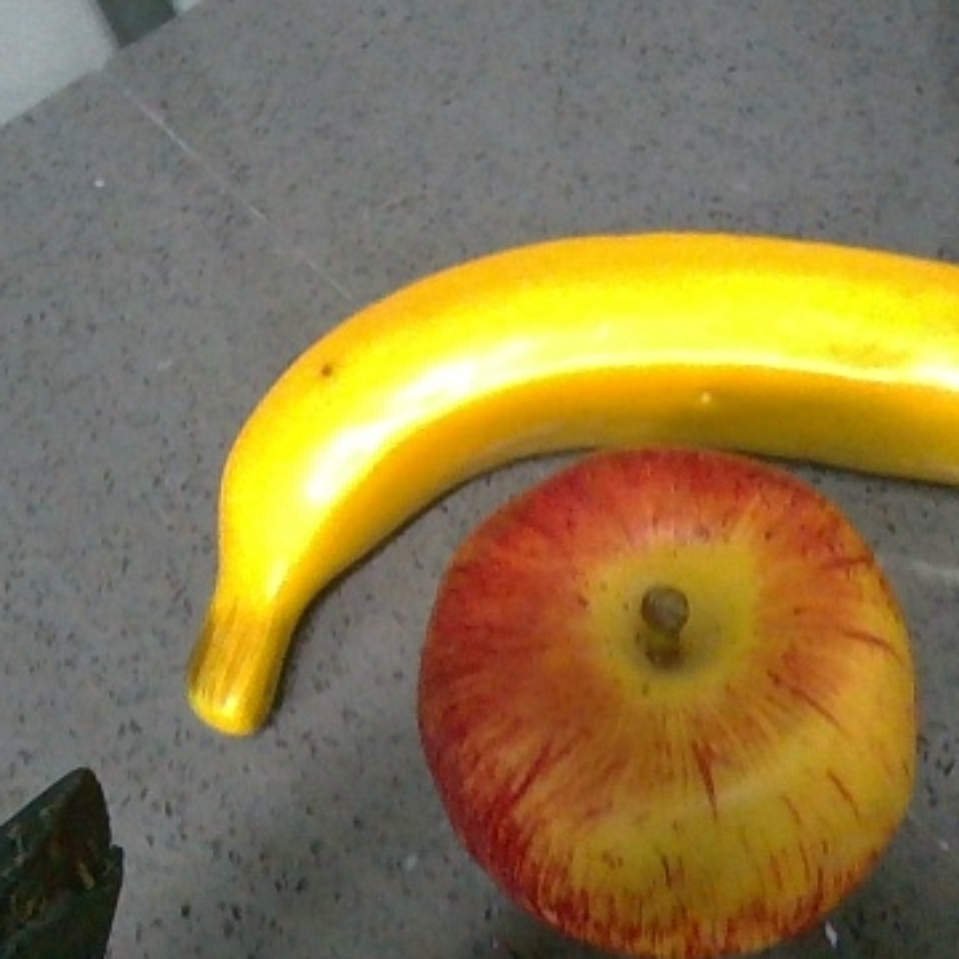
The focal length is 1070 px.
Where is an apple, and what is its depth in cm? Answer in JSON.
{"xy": [669, 680], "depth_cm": 13.4}
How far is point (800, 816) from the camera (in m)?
0.124
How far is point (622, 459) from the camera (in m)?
0.151
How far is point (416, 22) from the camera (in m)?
0.317
